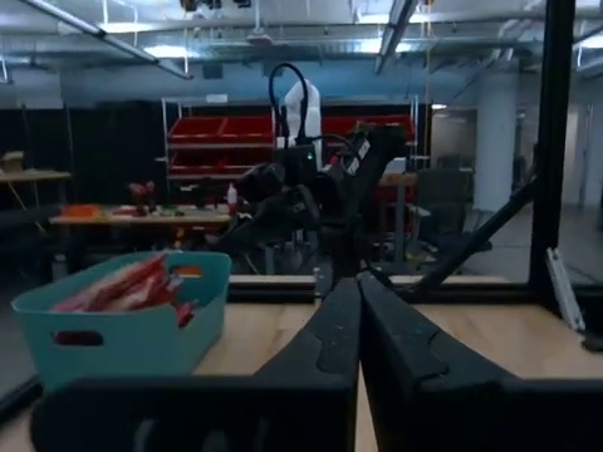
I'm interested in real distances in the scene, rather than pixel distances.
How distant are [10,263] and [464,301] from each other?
3818 millimetres

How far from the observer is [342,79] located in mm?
4982

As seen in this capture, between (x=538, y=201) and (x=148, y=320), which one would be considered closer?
(x=148, y=320)

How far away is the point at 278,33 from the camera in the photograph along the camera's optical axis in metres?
4.71

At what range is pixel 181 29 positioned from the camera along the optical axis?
15.098ft

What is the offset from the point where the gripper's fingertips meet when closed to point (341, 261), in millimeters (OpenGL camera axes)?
(58, -47, -649)

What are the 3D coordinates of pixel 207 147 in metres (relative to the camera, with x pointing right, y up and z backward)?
(-0.803, 0.681, -3.590)

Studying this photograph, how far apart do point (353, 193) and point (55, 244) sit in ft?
11.29

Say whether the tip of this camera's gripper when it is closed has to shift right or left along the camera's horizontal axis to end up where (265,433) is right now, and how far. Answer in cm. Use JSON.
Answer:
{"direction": "left", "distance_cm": 2.0}

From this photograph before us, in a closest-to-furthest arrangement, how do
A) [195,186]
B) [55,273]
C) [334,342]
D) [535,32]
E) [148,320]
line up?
[334,342], [148,320], [55,273], [195,186], [535,32]

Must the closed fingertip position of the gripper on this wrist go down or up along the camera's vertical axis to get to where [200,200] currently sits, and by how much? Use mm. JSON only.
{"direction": "up", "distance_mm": 239}

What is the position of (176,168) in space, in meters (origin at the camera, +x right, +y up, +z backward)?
(-1.070, 0.493, -3.583)

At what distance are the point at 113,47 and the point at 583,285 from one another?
5404mm

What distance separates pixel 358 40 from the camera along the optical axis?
4826mm

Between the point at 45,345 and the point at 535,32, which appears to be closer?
the point at 45,345

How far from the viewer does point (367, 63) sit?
495.4 cm

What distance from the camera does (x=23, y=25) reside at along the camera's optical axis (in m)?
4.54

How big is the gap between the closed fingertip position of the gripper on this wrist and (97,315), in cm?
39.4

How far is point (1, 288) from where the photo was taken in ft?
11.67

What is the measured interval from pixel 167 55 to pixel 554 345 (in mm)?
5223

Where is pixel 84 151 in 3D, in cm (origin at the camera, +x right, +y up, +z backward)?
(-206.7, 71.6, -401.7)

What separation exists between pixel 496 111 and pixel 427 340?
17.770 ft

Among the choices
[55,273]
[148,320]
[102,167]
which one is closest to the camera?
[148,320]

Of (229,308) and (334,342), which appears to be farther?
(229,308)

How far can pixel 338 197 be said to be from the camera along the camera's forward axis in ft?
2.28

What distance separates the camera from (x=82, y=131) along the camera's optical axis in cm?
406.4
